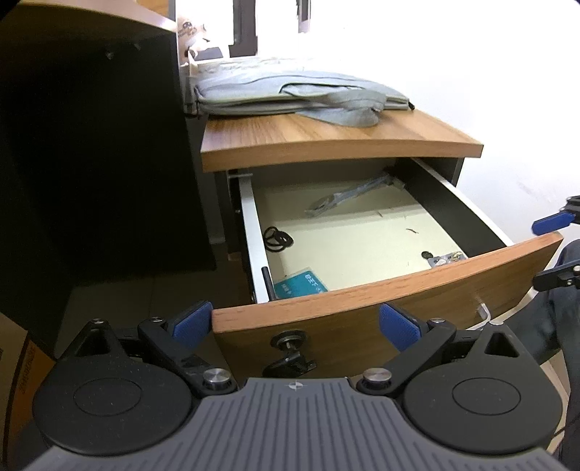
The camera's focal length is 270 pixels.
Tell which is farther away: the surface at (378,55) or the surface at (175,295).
the surface at (175,295)
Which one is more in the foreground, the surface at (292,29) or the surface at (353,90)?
the surface at (353,90)
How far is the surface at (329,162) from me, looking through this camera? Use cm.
46.4 cm
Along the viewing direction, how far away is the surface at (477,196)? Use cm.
89.6 cm
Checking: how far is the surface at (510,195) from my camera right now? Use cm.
73.2 cm
